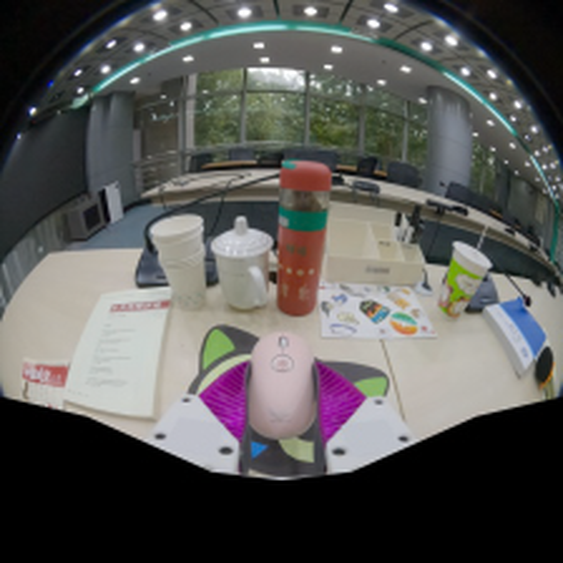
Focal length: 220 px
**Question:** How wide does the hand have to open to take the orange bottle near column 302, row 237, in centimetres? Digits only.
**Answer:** 5.9

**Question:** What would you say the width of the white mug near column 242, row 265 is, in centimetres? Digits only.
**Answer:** 6.9

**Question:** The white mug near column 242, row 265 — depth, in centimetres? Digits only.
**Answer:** 28.5

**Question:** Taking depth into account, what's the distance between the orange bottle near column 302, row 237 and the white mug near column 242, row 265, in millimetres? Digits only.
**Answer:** 86

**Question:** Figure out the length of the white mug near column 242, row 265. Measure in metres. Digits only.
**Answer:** 0.134

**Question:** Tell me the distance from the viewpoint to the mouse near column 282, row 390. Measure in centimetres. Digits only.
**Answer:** 12.8

